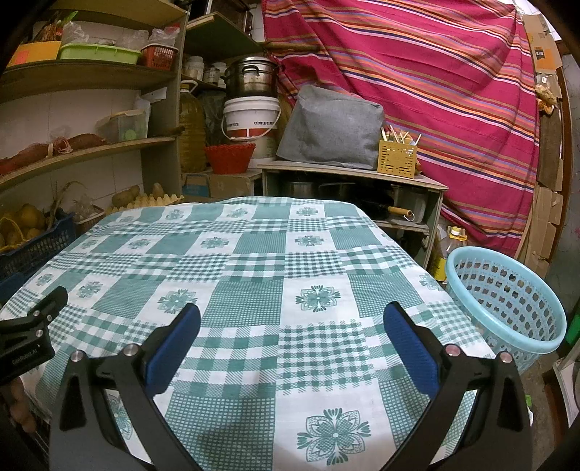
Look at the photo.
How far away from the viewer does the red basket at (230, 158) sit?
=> Estimated at 863 millimetres.
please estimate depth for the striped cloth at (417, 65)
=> Roughly 791 millimetres from the viewpoint.
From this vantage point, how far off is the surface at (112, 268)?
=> It's 271 millimetres away.
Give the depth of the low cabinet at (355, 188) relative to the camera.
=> The depth is 1070 millimetres.
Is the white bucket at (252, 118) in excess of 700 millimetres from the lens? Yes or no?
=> Yes
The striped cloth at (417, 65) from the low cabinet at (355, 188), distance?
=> I'd say 831 millimetres.
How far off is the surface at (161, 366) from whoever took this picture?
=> 63 millimetres from the camera.
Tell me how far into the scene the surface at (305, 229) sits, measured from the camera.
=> The camera is 421 millimetres from the surface at (305, 229).
